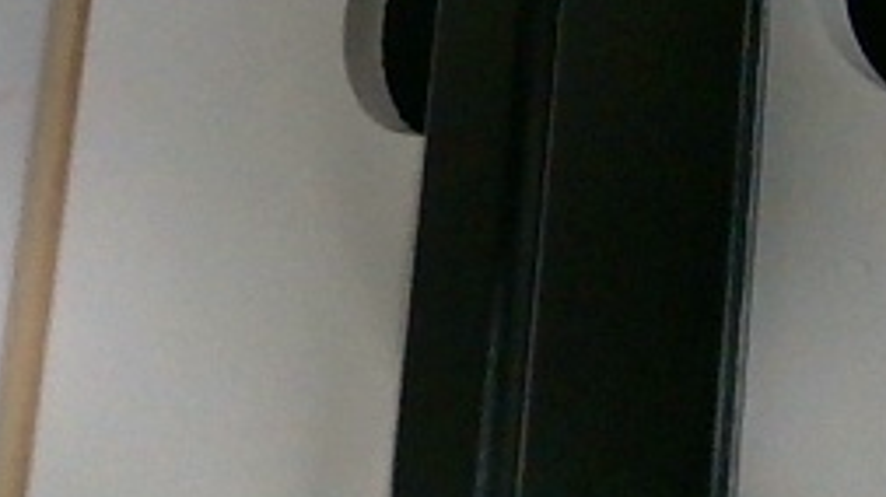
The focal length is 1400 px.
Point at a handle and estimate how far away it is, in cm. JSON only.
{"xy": [516, 449], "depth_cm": 14.5}
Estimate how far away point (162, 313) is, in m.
0.25
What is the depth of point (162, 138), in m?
0.26
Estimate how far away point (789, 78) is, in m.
0.16
